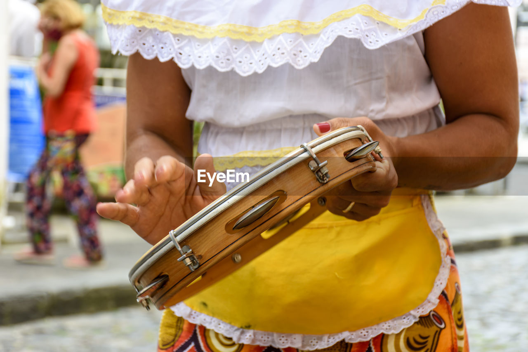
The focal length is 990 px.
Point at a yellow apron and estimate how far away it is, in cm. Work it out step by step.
Pixel: (335, 273)
Endpoints: (193, 309), (438, 241)
Apparent size = √((438 - 193)² + (309 - 241)²) = 254 px
True size ≈ 28.8 cm
Distance = focal length · true size / apparent size = 990 · 28.8 / 254 = 112.3 cm
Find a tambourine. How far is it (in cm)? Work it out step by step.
Pixel: (251, 216)
Endpoints: (137, 295), (369, 136)
Apparent size = √((369 - 137)² + (295 - 136)²) = 281 px
True size ≈ 27.3 cm
Distance = focal length · true size / apparent size = 990 · 27.3 / 281 = 96.2 cm
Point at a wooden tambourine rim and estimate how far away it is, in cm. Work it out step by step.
Pixel: (236, 196)
Endpoints: (128, 274), (359, 126)
Apparent size = √((359 - 128)² + (274 - 126)²) = 274 px
True size ≈ 26.3 cm
Distance = focal length · true size / apparent size = 990 · 26.3 / 274 = 95.0 cm
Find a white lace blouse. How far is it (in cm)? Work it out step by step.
Pixel: (315, 96)
Endpoints: (186, 115), (433, 81)
Apparent size = √((433 - 186)² + (115 - 81)²) = 249 px
True size ≈ 28.9 cm
Distance = focal length · true size / apparent size = 990 · 28.9 / 249 = 114.9 cm
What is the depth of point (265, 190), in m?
0.95
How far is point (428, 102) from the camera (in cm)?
116.5
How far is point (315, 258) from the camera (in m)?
1.12
